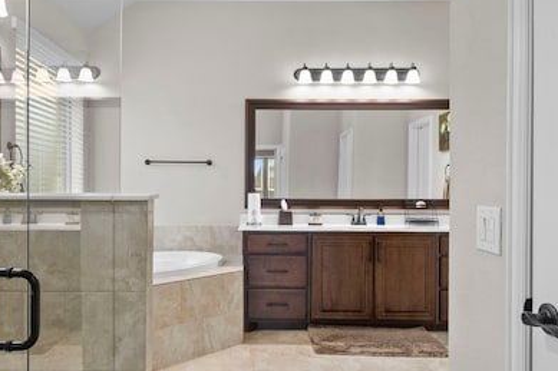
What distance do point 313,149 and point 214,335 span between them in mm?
1856

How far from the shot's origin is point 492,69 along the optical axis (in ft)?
4.09

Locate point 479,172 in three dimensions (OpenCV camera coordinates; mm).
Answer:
(514, -34, 1315)

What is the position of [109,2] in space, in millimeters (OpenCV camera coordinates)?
(-823, -891, 2305)

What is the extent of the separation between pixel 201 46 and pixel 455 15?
318cm

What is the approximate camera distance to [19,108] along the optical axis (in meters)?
1.42

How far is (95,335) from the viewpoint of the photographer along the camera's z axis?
1.76 m

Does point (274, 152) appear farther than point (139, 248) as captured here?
Yes

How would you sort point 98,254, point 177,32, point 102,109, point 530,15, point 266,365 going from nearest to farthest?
point 530,15 < point 98,254 < point 102,109 < point 266,365 < point 177,32

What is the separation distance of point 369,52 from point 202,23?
151cm

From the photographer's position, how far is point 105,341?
5.81ft

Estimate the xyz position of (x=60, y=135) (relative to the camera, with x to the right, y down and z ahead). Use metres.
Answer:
(-0.83, -0.19, 1.80)

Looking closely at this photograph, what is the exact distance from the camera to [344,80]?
438cm

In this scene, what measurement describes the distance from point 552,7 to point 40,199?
4.88 ft

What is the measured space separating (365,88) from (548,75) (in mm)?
3500

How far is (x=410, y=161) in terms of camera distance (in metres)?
4.48

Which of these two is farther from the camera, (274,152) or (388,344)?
(274,152)

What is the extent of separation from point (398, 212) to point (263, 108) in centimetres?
152

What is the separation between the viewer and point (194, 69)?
4312 millimetres

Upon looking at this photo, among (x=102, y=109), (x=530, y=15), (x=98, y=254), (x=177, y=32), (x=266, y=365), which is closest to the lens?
(x=530, y=15)

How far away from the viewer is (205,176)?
4339mm

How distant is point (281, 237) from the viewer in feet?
12.8

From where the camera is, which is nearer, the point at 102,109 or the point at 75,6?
the point at 75,6
